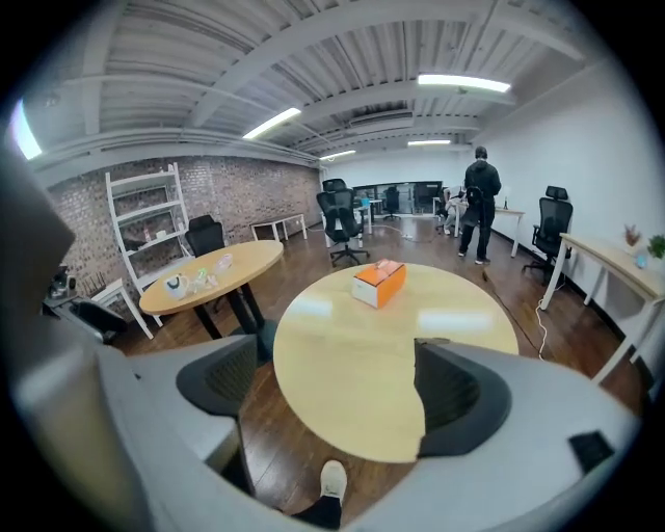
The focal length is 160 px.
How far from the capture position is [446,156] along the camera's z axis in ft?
12.71

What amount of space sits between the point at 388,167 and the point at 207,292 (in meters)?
5.98

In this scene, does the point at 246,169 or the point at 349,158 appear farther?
the point at 349,158

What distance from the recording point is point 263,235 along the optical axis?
3942 millimetres

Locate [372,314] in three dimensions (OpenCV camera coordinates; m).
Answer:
(0.098, 0.135, 0.377)

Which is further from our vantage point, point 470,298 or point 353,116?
point 353,116

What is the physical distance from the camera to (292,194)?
4.89 m

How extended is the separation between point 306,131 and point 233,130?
185.3 cm

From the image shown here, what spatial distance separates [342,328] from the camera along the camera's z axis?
1.137ft

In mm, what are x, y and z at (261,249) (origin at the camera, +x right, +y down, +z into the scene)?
(-490, -74, 1008)

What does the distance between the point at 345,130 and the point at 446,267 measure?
3879 millimetres

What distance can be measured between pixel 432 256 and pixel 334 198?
175.3 centimetres

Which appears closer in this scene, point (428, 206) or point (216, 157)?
point (216, 157)

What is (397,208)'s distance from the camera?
5.44m

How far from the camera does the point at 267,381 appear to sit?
842mm

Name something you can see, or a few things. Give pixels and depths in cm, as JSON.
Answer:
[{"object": "box", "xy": [377, 283], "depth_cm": 37.4}]

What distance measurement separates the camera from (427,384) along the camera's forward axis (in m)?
0.06

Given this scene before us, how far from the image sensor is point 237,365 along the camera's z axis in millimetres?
62
